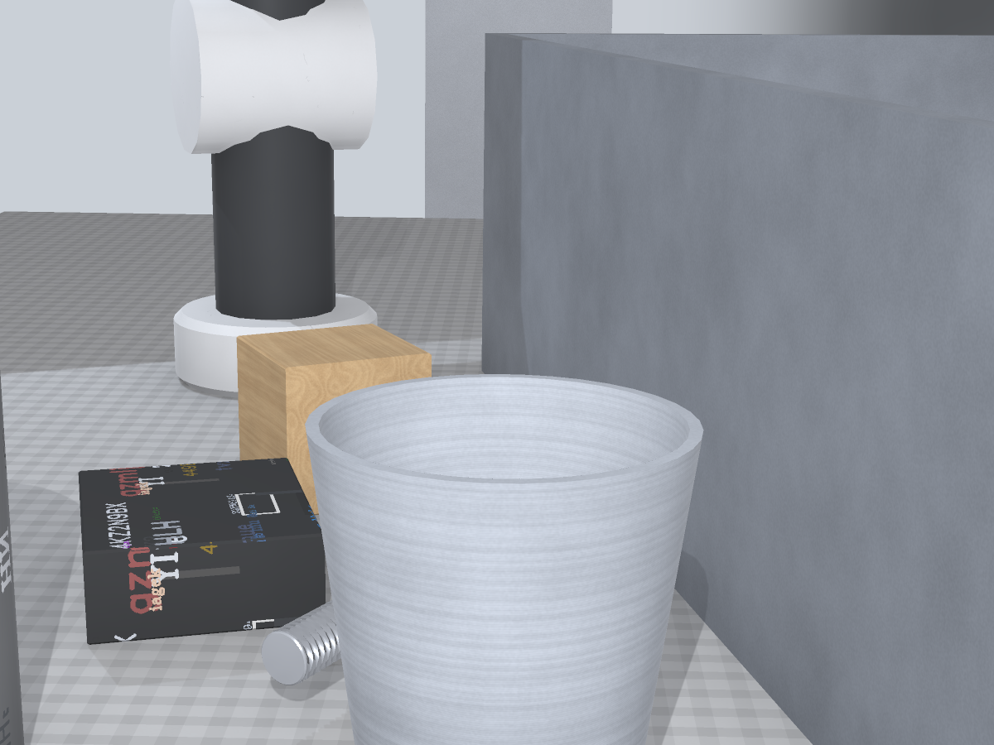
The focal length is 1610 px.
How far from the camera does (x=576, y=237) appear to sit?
640 mm

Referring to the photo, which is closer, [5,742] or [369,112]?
[5,742]

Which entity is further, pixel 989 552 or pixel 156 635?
pixel 156 635

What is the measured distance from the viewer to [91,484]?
542 mm

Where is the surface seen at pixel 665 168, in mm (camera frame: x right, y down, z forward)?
(55, -67, 529)

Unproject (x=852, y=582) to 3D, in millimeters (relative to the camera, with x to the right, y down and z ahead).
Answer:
(89, 52, 402)

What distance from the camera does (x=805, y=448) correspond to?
0.427 m

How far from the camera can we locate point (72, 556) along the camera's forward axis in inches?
22.05

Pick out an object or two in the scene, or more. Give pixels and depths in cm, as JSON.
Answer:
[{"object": "box", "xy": [197, 550], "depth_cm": 48.9}]

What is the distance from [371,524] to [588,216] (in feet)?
1.010

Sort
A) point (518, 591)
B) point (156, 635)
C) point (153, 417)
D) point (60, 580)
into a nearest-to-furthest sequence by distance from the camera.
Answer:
1. point (518, 591)
2. point (156, 635)
3. point (60, 580)
4. point (153, 417)

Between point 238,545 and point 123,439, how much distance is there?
0.740 ft

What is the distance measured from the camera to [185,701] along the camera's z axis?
1.480ft

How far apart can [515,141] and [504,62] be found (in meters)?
0.042

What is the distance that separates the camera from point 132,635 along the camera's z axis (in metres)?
0.490

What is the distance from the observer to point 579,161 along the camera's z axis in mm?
631

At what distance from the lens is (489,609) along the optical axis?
33.0cm

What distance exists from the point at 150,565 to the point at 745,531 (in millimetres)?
179
